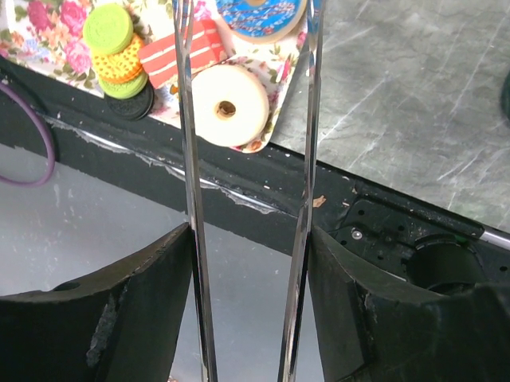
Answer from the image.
Question: Toward the blue sprinkled doughnut located at (259, 21) in the image: is the white doughnut located at (231, 103) moved up or down?
A. up
B. down
Answer: A. up

Question: Given the blue sprinkled doughnut located at (259, 21), is the red-and-cream cake slice located at (156, 56) left or right of it in the image?
A. right
B. left
Answer: B. left

Question: Left or right: which lateral move takes the gripper toward the white doughnut located at (231, 103)?
A. left
B. right
Answer: A. left

Question: Would the gripper fingertips undershoot the red-and-cream cake slice located at (156, 56) given a forward move of 9 centimetres?
A. Yes
B. No
Answer: A. Yes

Question: Moving 22 centimetres along the pointing direction, do the gripper's fingertips overshoot the white doughnut located at (231, 103)?
A. No
B. Yes
Answer: B. Yes

